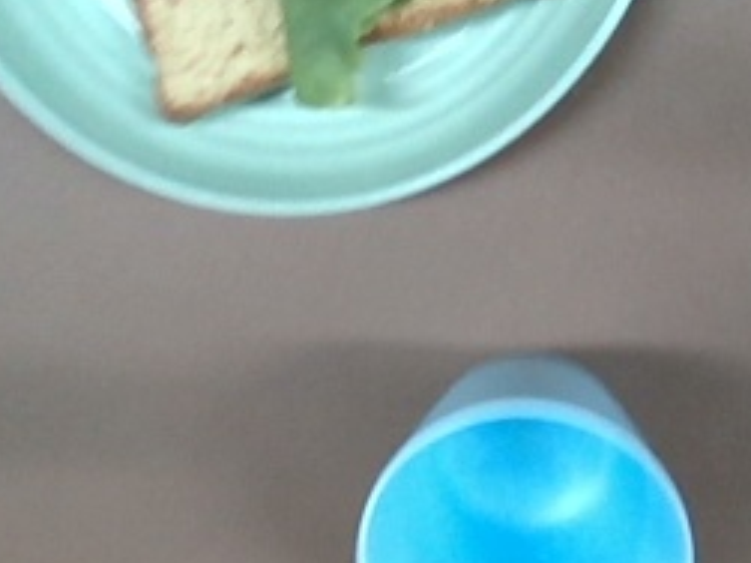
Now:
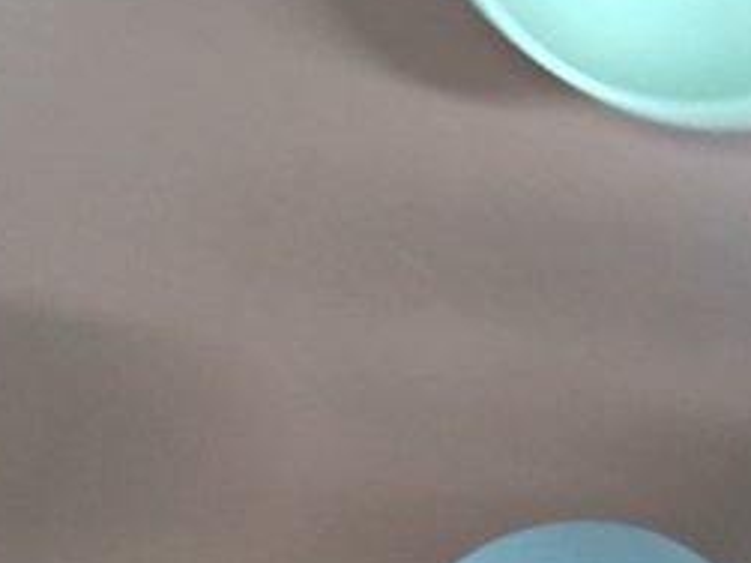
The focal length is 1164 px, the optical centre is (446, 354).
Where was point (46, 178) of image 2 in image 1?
out of view
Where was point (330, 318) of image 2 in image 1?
out of view
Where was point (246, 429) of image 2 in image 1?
out of view
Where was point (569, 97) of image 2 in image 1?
out of view
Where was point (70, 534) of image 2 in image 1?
out of view
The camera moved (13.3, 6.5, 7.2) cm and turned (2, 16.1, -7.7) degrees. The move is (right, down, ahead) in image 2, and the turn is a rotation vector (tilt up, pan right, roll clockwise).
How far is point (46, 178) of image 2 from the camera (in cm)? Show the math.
Match in image 1: out of view, so can't triangulate
Estimated depth ≈ 28.2 cm
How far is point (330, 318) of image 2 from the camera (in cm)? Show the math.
Match in image 1: out of view, so can't triangulate
Estimated depth ≈ 30.2 cm
